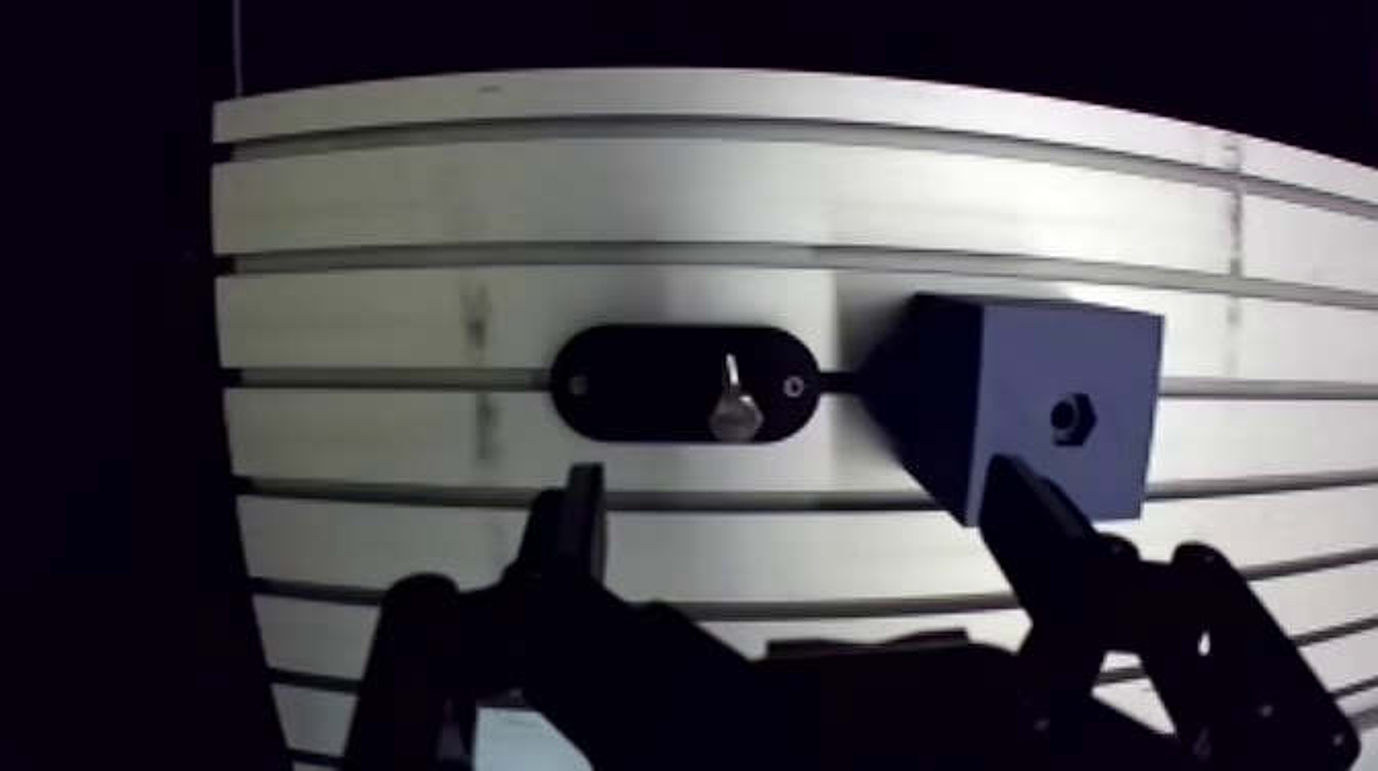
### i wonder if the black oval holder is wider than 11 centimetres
No.

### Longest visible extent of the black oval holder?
The actual length of the black oval holder is close to 10 centimetres.

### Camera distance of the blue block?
Judging by eye, the blue block is 24 centimetres from the camera.

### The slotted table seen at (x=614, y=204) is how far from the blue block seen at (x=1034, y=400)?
The vector from the blue block to the slotted table has a length of 17 centimetres.

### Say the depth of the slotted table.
The distance between the lens and the slotted table is 30 centimetres.

